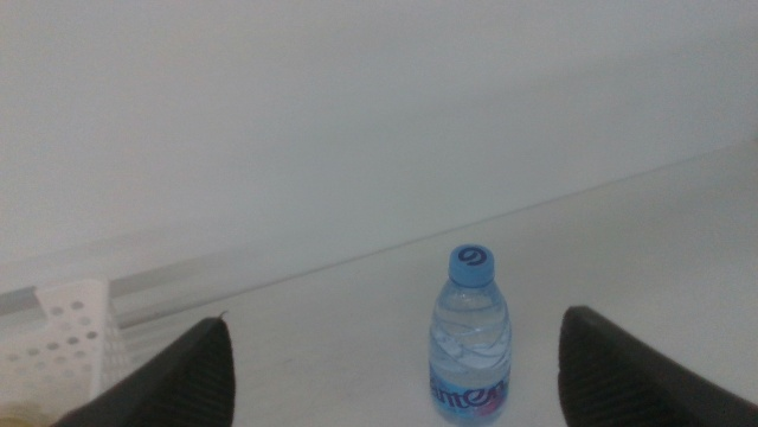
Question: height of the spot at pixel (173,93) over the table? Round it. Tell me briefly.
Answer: Its height is 25 cm.

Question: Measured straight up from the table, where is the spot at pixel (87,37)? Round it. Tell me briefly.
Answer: It's 31 cm up.

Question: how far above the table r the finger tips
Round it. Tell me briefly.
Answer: The drop is 32 cm.

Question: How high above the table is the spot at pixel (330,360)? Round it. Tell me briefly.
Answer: Its height is 0 cm.

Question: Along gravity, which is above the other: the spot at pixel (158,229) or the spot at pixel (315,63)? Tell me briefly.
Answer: The spot at pixel (315,63) is higher.

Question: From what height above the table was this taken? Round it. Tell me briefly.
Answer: It's 42 cm up.

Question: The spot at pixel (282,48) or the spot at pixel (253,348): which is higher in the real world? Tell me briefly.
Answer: It's the spot at pixel (282,48).

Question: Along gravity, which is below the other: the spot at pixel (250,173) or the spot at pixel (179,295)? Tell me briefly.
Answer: The spot at pixel (179,295) is lower.

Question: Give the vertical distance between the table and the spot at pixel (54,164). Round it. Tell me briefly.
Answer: It's 21 cm up.

